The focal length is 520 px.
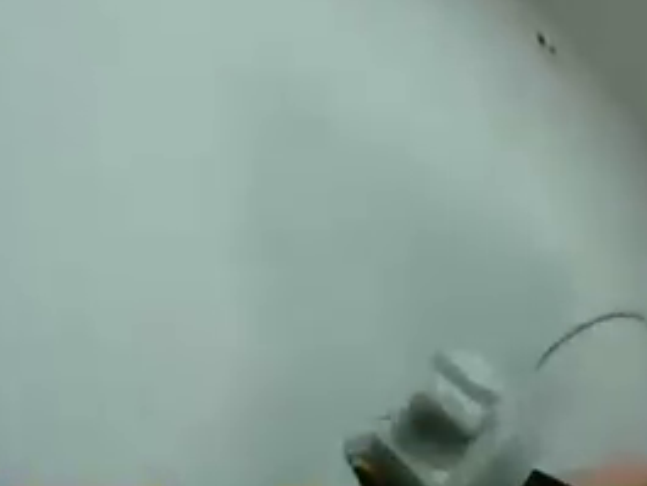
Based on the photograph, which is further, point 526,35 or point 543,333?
point 526,35

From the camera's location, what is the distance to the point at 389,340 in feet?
2.780

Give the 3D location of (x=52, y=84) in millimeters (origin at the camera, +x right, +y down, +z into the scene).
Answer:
(-356, -221, 604)

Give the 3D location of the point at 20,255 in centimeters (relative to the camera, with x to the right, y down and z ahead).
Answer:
(-35.3, 1.2, 53.2)

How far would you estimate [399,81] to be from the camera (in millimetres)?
1048

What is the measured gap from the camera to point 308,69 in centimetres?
89.8

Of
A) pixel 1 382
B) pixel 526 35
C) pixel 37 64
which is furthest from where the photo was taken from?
pixel 526 35

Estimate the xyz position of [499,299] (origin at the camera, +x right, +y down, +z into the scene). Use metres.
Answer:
(0.385, 0.116, 1.074)

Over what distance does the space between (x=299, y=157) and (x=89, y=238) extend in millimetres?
367

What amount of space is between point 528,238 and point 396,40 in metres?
0.561

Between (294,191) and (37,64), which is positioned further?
(294,191)

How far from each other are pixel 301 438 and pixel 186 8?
27.46 inches

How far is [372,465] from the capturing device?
21.6 centimetres

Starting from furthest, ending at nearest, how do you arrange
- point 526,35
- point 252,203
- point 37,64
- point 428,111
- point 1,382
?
1. point 526,35
2. point 428,111
3. point 252,203
4. point 37,64
5. point 1,382

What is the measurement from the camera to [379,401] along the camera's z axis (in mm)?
806

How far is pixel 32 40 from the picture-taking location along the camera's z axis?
0.600 metres

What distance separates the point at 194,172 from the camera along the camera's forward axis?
2.308 feet

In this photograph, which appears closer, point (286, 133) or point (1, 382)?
point (1, 382)

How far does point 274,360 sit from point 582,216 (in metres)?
1.188

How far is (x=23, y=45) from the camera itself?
58.9 centimetres

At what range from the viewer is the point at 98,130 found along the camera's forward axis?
63.0cm

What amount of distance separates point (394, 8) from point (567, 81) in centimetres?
94.9

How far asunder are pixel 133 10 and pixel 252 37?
214 mm
